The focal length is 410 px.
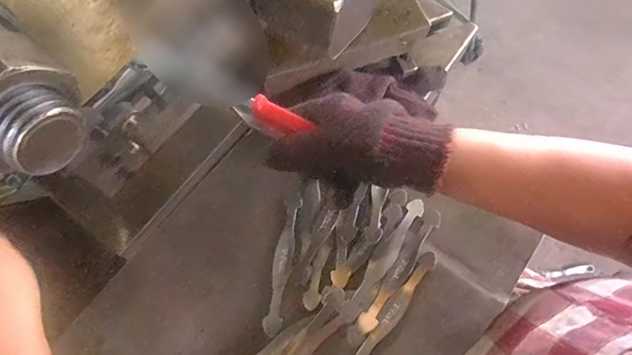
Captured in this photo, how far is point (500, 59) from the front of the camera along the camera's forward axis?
4.657 feet

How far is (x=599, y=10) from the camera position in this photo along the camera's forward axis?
1.65m

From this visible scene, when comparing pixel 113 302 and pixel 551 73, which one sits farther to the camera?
pixel 551 73

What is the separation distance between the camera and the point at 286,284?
414 mm

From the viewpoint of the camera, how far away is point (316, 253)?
42.4cm

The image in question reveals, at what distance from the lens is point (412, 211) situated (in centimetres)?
43.9

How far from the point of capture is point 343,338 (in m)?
0.39

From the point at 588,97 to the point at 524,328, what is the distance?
4.724 feet

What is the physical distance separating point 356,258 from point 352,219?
0.135 feet

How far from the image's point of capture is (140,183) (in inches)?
17.23

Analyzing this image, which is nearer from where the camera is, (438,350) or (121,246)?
(438,350)

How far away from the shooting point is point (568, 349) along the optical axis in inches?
9.26

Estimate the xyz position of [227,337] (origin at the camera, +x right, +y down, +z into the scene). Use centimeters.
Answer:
(-8.9, 16.1, 41.0)

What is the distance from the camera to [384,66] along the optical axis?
1.610 feet

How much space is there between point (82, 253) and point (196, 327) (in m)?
0.14

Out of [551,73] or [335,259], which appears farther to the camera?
[551,73]

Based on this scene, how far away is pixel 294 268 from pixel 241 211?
3.56 inches

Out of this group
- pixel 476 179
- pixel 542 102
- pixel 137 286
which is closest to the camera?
pixel 476 179

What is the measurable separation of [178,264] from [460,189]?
29.7 centimetres

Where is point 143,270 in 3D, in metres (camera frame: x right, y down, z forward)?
(-0.180, 0.097, 0.426)

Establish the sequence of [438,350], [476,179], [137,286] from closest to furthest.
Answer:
[476,179]
[438,350]
[137,286]

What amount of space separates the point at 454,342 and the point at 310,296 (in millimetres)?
141

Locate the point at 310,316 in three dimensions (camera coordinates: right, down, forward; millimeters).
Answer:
(-6, 136, 399)
